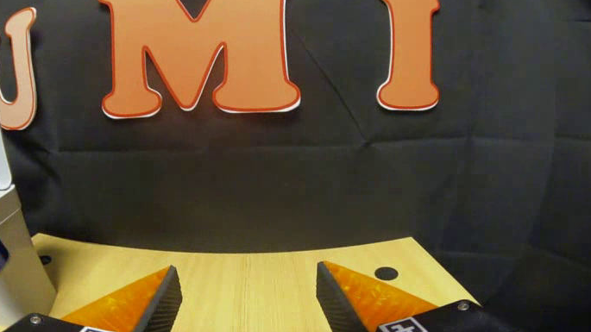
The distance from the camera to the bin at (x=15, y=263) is 24.2 centimetres.
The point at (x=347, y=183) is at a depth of 59.5 centimetres.
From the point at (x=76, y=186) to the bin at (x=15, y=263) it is 28.2 centimetres.
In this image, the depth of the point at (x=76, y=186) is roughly 48.3 centimetres.
